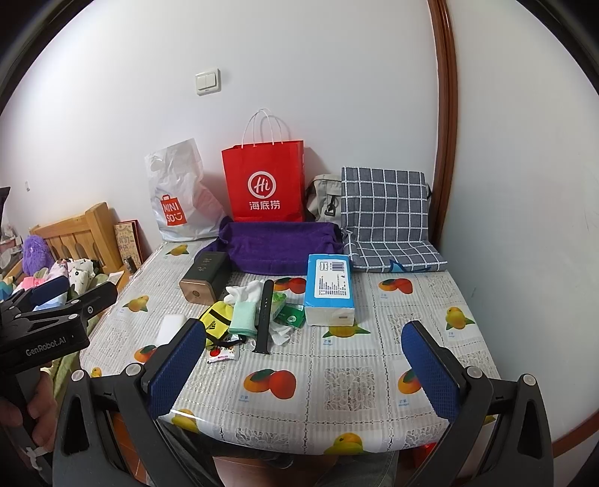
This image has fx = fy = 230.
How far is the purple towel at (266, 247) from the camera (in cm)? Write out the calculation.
Actual size ≈ 36.2 cm
Edges: (209, 244), (342, 251)
Apparent size = √((342 − 209)² + (251 − 244)²) = 133 px
Distance = focal length × actual size ÷ apparent size = 230 × 36.2 ÷ 133 = 62.6 cm
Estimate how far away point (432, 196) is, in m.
0.74
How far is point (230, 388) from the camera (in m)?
0.31
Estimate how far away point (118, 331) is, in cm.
38.1
